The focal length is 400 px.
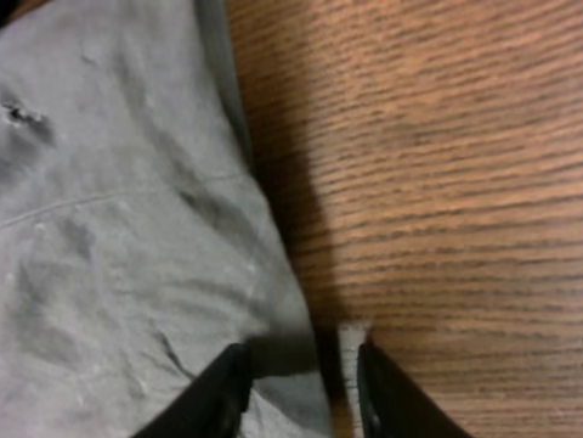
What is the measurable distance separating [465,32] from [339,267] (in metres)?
0.056

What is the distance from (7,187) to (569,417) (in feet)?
0.494

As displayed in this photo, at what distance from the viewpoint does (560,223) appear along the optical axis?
7.6 centimetres

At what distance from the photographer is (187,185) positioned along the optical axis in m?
0.090

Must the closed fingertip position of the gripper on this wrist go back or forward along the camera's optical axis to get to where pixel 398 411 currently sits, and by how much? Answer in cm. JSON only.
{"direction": "back", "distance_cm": 3.2}

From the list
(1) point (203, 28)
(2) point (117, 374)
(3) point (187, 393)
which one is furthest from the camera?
(2) point (117, 374)

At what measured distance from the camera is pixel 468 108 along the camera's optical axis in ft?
0.252

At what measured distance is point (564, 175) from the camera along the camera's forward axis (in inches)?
2.91

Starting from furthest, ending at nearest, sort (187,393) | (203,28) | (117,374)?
(117,374) → (203,28) → (187,393)

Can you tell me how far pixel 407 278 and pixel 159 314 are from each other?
0.205 feet

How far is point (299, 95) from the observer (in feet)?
0.287

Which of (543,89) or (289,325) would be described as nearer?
(543,89)

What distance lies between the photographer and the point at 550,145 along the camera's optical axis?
0.073 metres

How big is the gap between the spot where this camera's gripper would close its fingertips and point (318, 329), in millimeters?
9

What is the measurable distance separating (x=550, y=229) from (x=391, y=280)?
3.4 cm

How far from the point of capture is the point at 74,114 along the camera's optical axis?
98 millimetres

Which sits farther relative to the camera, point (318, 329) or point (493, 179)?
point (318, 329)

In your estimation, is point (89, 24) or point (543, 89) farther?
point (89, 24)

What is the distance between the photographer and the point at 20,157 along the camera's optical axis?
0.105 m

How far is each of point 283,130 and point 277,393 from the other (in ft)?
0.205

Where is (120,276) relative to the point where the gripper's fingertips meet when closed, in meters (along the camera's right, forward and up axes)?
(-0.047, 0.009, 0.020)

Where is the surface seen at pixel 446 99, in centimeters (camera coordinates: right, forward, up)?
(3.1, 7.8, 2.4)

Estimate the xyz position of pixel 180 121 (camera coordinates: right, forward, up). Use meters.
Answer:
(-0.025, 0.089, 0.022)

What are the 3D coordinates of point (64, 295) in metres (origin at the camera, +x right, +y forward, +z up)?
(-0.063, 0.111, -0.021)

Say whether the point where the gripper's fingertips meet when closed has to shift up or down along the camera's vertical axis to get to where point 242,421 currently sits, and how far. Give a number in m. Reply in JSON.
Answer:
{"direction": "down", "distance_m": 0.017}

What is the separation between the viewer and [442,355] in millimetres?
90

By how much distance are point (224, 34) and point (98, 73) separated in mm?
32
